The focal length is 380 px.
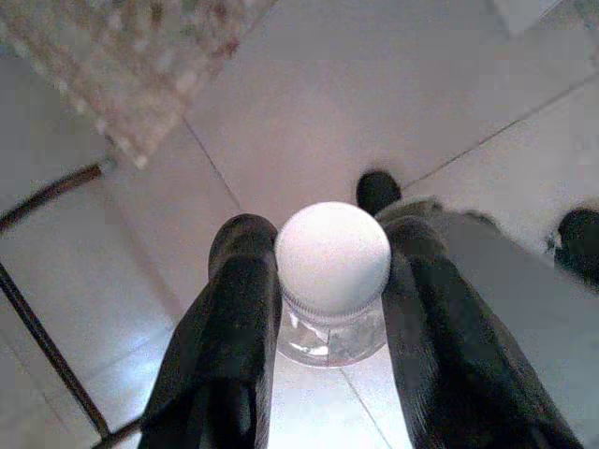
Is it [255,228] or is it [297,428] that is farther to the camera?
[297,428]

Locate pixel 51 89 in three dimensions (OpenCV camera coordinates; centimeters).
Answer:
(-45.1, -24.2, 68.1)

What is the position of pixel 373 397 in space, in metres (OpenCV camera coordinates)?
(0.123, 0.301, 0.661)

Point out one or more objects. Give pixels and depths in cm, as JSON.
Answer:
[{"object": "white-capped bottle", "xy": [334, 271], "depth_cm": 8.4}]

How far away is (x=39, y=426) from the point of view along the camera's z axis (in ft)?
2.654

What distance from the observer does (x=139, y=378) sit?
0.737 metres

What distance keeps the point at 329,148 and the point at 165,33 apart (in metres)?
0.336

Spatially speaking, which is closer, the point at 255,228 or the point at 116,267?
the point at 255,228

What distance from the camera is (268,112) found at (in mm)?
618

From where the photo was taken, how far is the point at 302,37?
1.940 ft

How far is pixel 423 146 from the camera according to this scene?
1.915ft

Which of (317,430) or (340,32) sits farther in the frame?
(317,430)

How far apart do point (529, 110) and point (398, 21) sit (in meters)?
0.233

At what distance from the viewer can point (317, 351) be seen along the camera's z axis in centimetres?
11.6

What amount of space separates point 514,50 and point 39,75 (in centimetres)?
78.7

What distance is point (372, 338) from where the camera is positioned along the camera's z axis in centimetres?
11.6

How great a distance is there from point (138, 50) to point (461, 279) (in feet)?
2.358

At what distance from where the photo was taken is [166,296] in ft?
2.287
